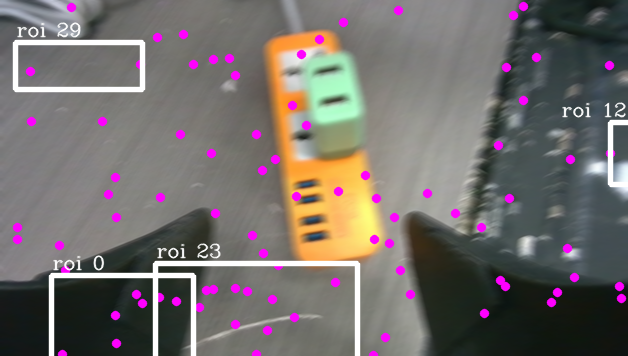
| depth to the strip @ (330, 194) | 7 inches |
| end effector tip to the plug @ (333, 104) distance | 2 inches |
